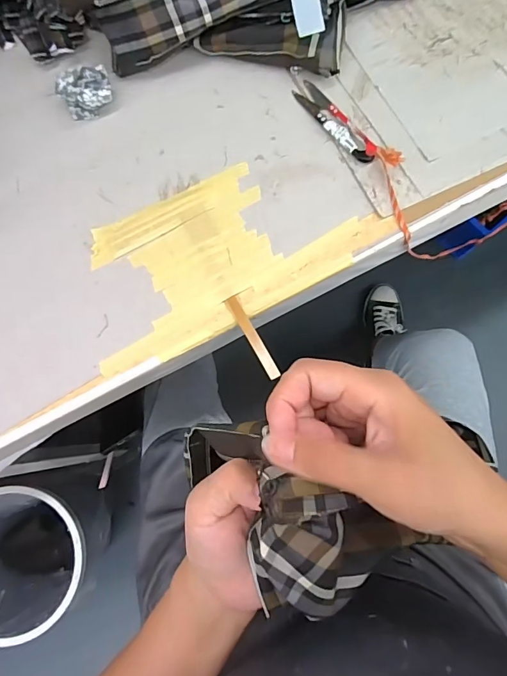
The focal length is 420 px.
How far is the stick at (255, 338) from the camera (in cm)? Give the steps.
Endpoints: (229, 298), (276, 379)
Physical span ≈ 7.9 cm
Span in the image = √((276 − 229)² + (379 − 298)²) = 94 px
Distance from the camera = focal length × physical span ÷ span in the image = 420 × 7.9 ÷ 94 = 35.3 cm
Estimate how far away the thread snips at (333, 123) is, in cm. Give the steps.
Endpoints: (294, 91), (372, 162)
Physical span ≈ 9.8 cm
Span in the image = √((372 − 294)² + (162 − 91)²) = 105 px
Distance from the camera = focal length × physical span ÷ span in the image = 420 × 9.8 ÷ 105 = 39.2 cm
